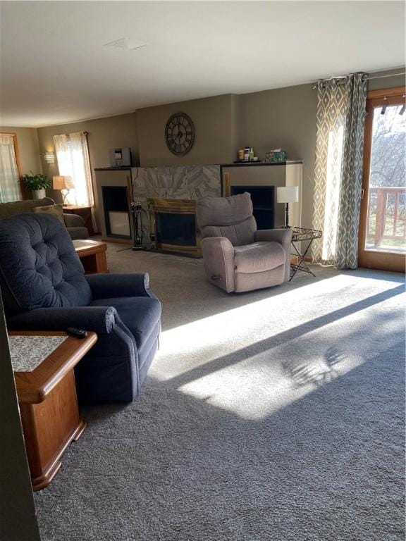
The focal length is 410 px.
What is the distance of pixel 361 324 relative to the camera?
347cm

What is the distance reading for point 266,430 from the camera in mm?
2143

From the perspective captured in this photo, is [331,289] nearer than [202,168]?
Yes

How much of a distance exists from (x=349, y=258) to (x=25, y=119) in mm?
6422

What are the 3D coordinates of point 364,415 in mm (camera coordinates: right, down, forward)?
(885, 796, 2248)

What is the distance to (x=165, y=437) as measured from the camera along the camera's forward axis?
2.12 metres

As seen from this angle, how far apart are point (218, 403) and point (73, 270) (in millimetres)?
1378

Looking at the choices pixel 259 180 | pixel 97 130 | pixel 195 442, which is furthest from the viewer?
pixel 97 130

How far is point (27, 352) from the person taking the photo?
1.93 meters

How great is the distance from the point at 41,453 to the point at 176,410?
2.54ft

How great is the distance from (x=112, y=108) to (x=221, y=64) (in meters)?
3.34

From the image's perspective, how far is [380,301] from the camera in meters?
3.98

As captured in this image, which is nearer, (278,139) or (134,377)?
(134,377)

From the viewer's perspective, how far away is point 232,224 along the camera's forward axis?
4.91 metres

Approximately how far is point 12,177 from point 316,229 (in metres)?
6.80

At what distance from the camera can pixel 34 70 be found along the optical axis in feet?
12.9

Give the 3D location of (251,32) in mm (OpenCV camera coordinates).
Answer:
(356, -1757, 3012)

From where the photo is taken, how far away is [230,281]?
4297 millimetres

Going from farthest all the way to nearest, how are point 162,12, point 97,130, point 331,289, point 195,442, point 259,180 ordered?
1. point 97,130
2. point 259,180
3. point 331,289
4. point 162,12
5. point 195,442

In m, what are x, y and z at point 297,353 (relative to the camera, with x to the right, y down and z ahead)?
(0.69, 0.61, 3.00)

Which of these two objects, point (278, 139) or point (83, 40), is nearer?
point (83, 40)

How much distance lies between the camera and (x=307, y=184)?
548 cm

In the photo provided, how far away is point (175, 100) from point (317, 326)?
14.0 feet
